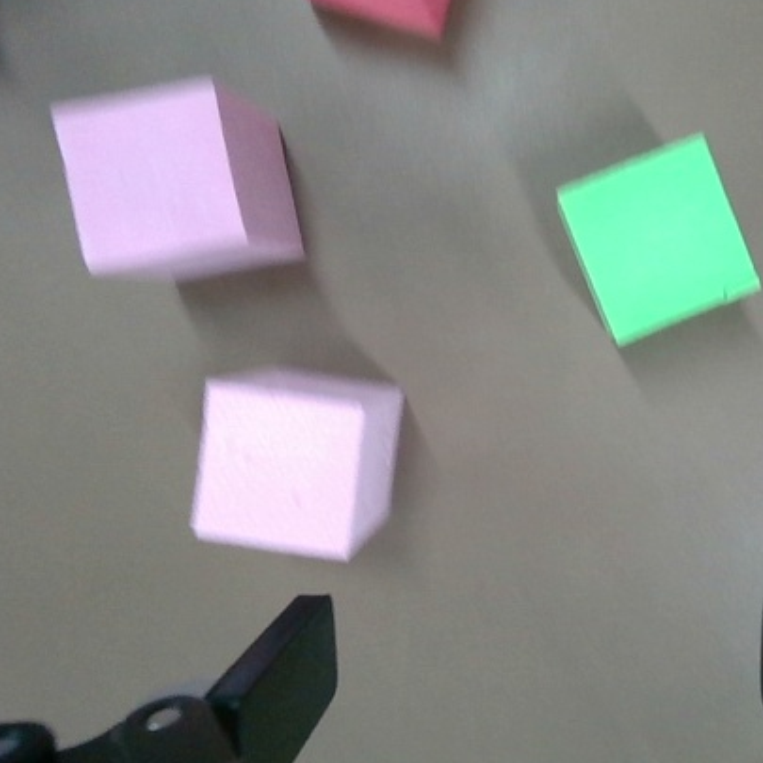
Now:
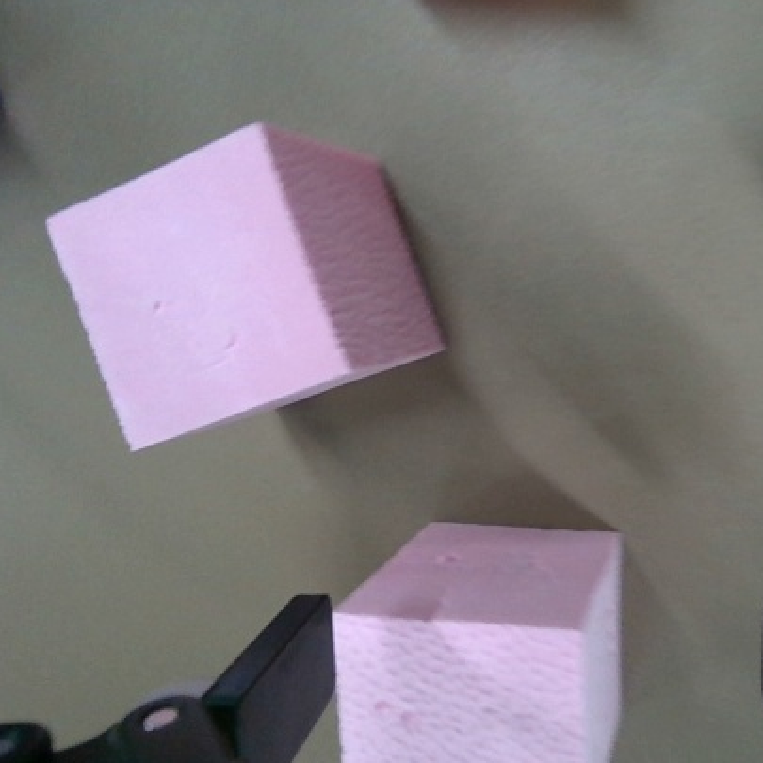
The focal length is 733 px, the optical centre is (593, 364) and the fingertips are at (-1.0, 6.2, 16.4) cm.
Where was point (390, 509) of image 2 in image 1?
[248, 357]
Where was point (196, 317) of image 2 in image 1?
[149, 190]
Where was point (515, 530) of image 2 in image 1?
[331, 374]
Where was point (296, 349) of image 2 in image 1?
[214, 220]
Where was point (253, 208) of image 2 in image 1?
[199, 128]
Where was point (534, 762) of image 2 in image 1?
[321, 490]
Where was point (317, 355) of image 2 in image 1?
[227, 226]
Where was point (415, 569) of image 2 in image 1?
[263, 375]
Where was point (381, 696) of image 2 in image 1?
[231, 441]
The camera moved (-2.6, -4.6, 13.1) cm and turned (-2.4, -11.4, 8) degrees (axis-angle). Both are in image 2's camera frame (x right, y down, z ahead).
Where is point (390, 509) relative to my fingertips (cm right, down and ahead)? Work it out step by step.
Match in image 1: (248, 357)
Lens distortion: small
Corrected for the turn = (248, 357) rotated by (2.4, 11.4, -8) degrees = (413, 363)
Parallax in y = 363 - 509 = -146 px
Pixels from centre = 363 - 364 = -1 px
Depth = (focal length · move down - pixels from centre · move ahead) / parallax = (733 · (-4.6) - (-1) · 13.1) / (-146) = (-3371.8 - (-13.1)) / (-146) = -3358.7 / (-146) = 23.0 cm
Right of the camera = (x - centre x) · depth / focal length = (390 - 593) · 23.0 / 733 = -6.4 cm
Down from the camera = (y - centre y) · depth / focal length = (509 - 364) · 23.0 / 733 = 4.5 cm
Offset = (right, down, depth) - fingertips = (-6.4, 4.5, 23.0) - (-1.0, 6.2, 16.4) = (-5.4, -1.7, 6.6) cm
If I closed now, would that point be between the fingertips? no
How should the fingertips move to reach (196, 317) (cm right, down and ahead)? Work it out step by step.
Match in image 1: (149, 190)
Lens distortion: small
Corrected for the turn = (149, 190) rotated by (2.4, 11.4, -8) degrees = (306, 224)
Parallax in x = 306 - 196 = 110 px
Pixels from centre = 306 - 593 = -287 px
Depth = (focal length · move right - pixels from centre · move ahead) / parallax = (733 · (-2.6) - (-287) · 13.1) / 110 = (-1905.8 - (-3759.7)) / 110 = 1853.9 / 110 = 16.9 cm
Right of the camera = (x - centre x) · depth / focal length = (196 - 593) · 16.9 / 733 = -9.2 cm
Down from the camera = (y - centre y) · depth / focal length = (317 - 364) · 16.9 / 733 = -1.1 cm
Offset = (right, down, depth) - fingertips = (-9.2, -1.1, 16.9) - (-1.0, 6.2, 16.4) = (-8.2, -7.3, 0.5) cm
If I closed now, would that point be between the fingertips? no
